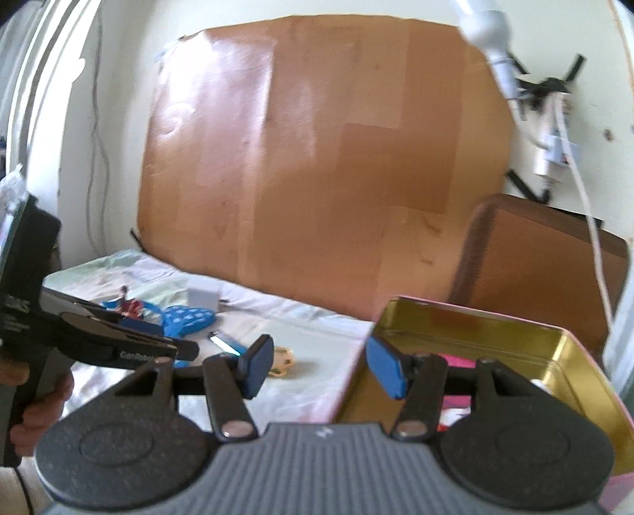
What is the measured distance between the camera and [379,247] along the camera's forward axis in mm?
476

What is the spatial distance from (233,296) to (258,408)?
28.0cm

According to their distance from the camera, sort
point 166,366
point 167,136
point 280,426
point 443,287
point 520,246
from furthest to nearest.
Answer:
point 167,136 > point 443,287 > point 520,246 > point 166,366 > point 280,426

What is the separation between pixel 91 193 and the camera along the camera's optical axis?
2.065 ft

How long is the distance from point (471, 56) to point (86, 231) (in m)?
1.01

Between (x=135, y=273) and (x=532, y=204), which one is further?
(x=135, y=273)

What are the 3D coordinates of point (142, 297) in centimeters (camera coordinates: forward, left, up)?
(42.6, 30.7, -3.9)

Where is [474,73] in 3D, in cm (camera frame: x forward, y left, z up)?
(34.8, -23.9, 32.2)

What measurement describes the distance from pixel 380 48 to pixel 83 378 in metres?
0.62

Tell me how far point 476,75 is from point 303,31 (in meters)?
0.31

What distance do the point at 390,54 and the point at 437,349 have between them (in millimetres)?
475

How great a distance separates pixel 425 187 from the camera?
423mm

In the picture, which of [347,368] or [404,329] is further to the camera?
[404,329]

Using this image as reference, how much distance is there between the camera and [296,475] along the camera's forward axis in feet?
0.14

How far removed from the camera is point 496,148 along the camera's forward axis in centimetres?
37.0

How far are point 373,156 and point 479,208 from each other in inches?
7.19

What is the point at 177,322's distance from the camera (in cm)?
36.7

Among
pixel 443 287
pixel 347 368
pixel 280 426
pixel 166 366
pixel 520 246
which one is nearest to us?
pixel 280 426

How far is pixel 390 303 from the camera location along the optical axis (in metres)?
0.41

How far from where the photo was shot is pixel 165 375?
7.3cm

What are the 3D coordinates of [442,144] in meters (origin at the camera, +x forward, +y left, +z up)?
(0.393, -0.178, 0.198)

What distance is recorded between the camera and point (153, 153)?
56.0 cm

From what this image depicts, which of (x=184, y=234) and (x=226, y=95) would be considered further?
(x=184, y=234)
